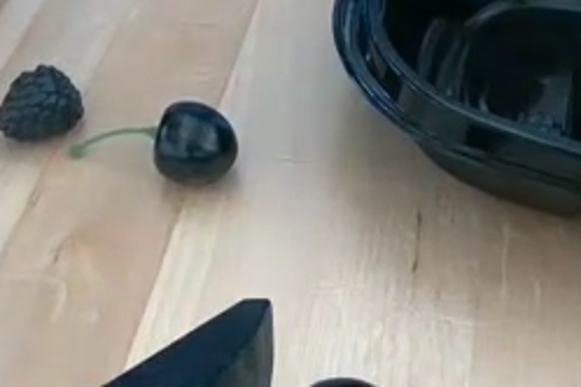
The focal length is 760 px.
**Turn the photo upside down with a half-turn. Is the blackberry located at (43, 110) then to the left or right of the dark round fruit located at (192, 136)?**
Right.

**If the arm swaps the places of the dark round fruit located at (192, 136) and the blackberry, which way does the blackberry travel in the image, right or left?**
Right.

